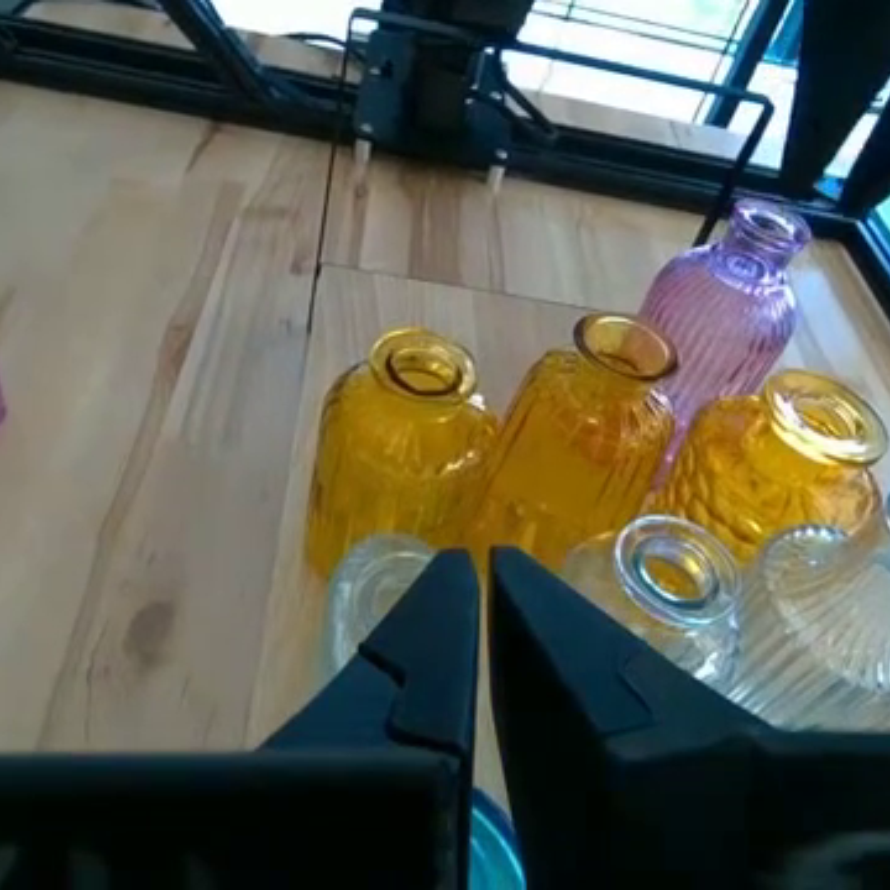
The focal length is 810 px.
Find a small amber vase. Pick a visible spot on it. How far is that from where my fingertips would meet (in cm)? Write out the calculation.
Where the fingertips would meet: at (481, 584), depth ≈ 10.9 cm
Small amber vase: at (406, 436), depth ≈ 25.7 cm
Ahead = object depth - fingertip depth = 25.7 - 10.9 = 14.8 cm
Right of the fingertips ≈ -0.9 cm
Down from the fingertips ≈ -2.2 cm
Straight-line distance = √(ahead² + right² + down²) = √(14.8² + (-0.9)² + (-2.2)²) = 15.0 cm
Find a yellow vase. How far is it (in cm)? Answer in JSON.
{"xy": [589, 423], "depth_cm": 26.8}
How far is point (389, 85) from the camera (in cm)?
64.3
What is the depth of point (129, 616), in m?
0.334
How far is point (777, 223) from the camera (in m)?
0.321
